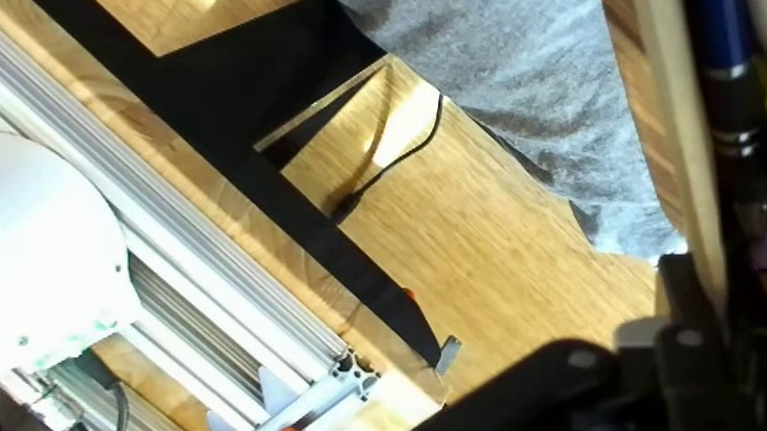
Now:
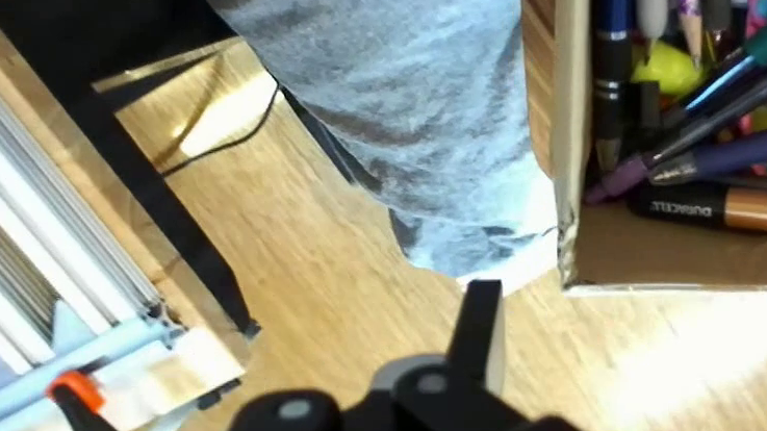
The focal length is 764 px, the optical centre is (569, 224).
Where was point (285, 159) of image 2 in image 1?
[467, 153]
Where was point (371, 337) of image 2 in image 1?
[580, 314]
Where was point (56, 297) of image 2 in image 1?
[257, 363]
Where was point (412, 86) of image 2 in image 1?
[561, 74]
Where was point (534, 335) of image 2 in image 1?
hidden
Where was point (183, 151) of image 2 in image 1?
[376, 163]
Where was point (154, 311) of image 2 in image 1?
[344, 365]
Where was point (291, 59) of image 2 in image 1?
[440, 68]
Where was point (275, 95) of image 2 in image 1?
[441, 97]
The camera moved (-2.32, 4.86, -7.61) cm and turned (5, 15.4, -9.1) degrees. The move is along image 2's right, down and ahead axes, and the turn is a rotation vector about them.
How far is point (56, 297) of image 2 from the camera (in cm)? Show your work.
In image 1: (257, 363)
Lens distortion: small
With the camera's turn undone = (257, 363) rotated by (-5, -15.4, 9.1) degrees = (-58, 384)
Disparity in x = -58 − 56 = -114 px
Pixels from centre = -58 − 569 = -627 px
Depth = (focal length × move right − pixels from centre × move ahead) / disparity = (764 × (-2.32) − (-627) × (-7.61)) / (-114) = (-1772.48 − 4771.47) / (-114) = -6543.95 / (-114) = 57.4 cm
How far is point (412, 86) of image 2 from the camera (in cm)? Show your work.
In image 1: (561, 74)
Lens distortion: small
With the camera's turn undone = (561, 74) rotated by (-5, -15.4, 9.1) degrees = (372, 122)
Disparity in x = 372 − 412 = -40 px
Pixels from centre = 372 − 569 = -197 px
Depth = (focal length × move right − pixels from centre × move ahead) / disparity = (764 × (-2.32) − (-197) × (-7.61)) / (-40) = (-1772.48 − 1499.17) / (-40) = -3271.65 / (-40) = 81.8 cm
